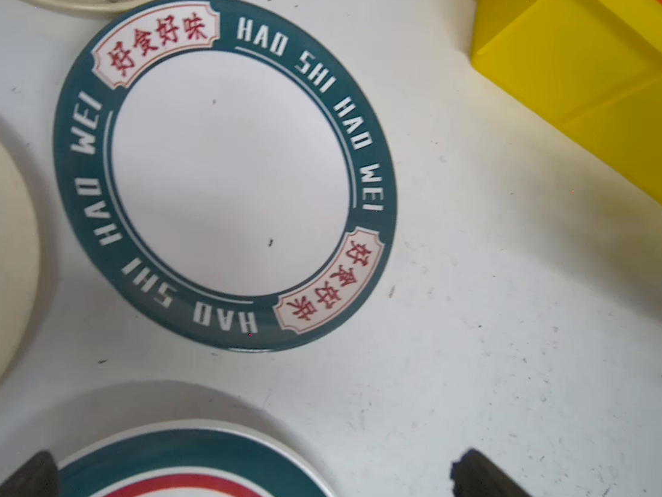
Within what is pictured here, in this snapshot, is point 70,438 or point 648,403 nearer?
point 70,438

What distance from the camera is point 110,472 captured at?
14.0cm

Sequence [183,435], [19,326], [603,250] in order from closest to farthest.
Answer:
[19,326] < [183,435] < [603,250]

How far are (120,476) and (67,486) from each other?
0.060 ft

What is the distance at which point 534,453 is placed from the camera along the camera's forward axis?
0.28 m

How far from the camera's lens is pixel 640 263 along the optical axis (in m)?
0.40

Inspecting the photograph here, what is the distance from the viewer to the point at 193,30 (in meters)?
0.21

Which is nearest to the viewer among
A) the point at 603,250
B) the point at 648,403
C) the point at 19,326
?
the point at 19,326

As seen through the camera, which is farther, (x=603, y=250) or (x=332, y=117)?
(x=603, y=250)

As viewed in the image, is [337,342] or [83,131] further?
[337,342]

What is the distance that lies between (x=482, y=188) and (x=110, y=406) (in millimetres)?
274

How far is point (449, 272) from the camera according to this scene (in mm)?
278

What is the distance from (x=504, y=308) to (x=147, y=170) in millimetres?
240

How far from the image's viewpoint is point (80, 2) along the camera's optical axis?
176mm

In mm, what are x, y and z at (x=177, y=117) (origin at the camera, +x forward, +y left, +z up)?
(203, 82, 65)

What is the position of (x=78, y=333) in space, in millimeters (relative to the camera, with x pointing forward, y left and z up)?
(156, 107, -34)

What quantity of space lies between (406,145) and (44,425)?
10.01 inches

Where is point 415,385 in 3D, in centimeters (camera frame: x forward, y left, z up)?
(24.1, -4.4, -7.2)

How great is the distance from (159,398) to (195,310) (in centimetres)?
3.9

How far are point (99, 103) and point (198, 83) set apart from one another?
0.190ft

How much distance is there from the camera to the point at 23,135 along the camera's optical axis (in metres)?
0.16

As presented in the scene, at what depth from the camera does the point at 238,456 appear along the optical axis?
0.545 ft

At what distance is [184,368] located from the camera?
17.7cm
